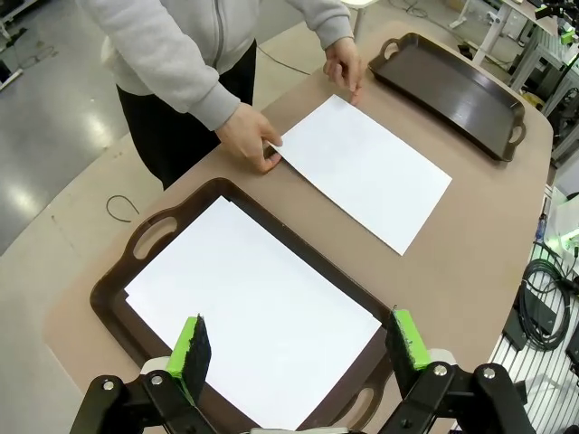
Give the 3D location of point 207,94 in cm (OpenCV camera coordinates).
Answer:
(-11.7, -18.0, 44.7)

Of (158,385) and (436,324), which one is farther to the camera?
(436,324)

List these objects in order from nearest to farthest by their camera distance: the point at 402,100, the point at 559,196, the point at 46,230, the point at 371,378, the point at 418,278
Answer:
the point at 371,378
the point at 418,278
the point at 402,100
the point at 559,196
the point at 46,230

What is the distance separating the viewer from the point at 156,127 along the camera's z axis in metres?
0.691

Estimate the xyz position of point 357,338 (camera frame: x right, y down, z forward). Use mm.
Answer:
(99, 171, 431)

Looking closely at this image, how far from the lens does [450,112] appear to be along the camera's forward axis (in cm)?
65.8

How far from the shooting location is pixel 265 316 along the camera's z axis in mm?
438

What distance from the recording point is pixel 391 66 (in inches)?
28.13

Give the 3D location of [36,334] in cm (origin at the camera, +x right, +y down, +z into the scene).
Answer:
(-118.4, 55.4, 114.4)

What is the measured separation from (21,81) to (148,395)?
3.152 metres

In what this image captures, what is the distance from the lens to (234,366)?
0.402 metres

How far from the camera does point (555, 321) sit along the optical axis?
595mm

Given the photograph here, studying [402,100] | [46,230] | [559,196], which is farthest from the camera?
[46,230]

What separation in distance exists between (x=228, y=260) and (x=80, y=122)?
1.882 metres

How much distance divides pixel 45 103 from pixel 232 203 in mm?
2267

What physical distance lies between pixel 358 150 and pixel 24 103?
2588 millimetres

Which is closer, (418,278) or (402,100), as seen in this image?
(418,278)

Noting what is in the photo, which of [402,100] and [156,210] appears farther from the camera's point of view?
[402,100]

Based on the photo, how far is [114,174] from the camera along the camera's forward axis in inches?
61.49

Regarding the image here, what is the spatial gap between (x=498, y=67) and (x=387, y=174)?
9.124 ft

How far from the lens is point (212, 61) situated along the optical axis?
585mm

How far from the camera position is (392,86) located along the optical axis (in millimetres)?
664

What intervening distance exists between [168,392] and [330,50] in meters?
0.642
